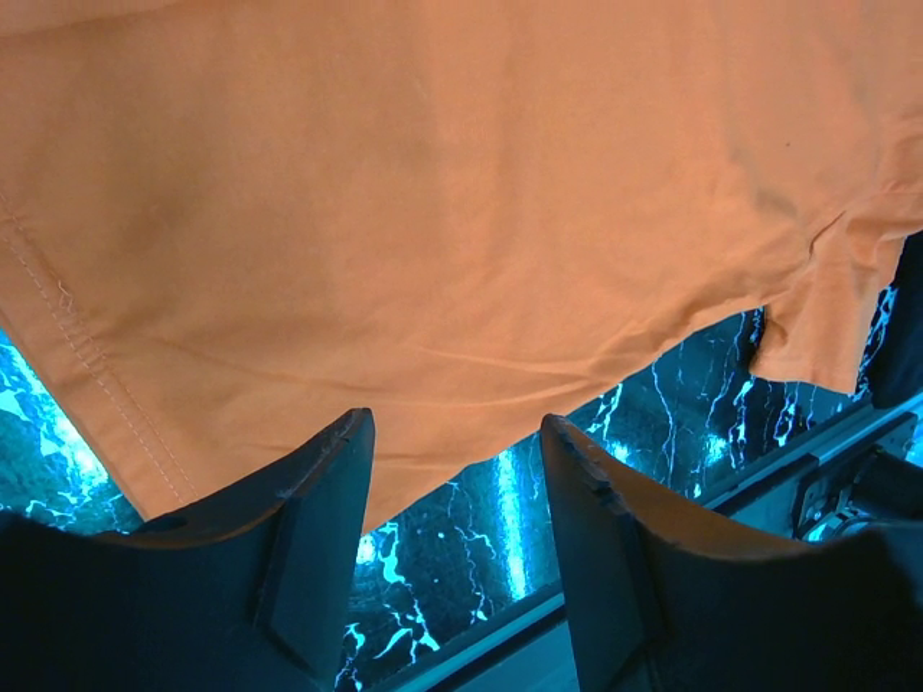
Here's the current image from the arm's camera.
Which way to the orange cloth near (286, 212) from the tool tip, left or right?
left
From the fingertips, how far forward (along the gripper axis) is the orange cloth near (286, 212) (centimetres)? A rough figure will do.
~9 centimetres
